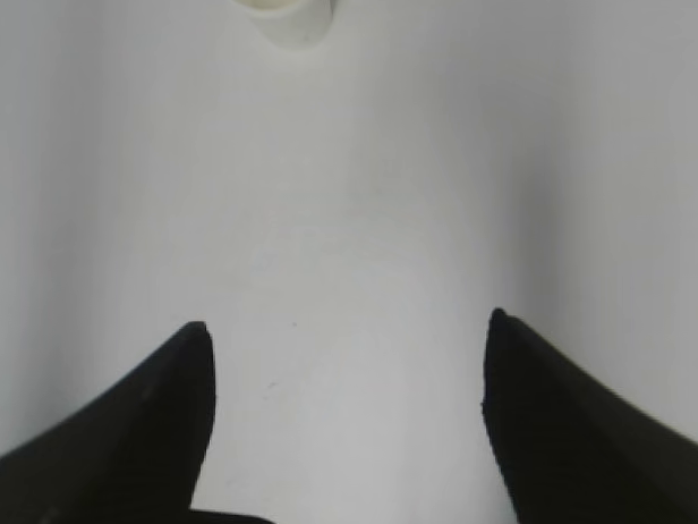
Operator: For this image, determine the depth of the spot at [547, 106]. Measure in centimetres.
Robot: 38.8 centimetres
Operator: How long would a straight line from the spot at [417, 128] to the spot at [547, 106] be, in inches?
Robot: 3.6 inches
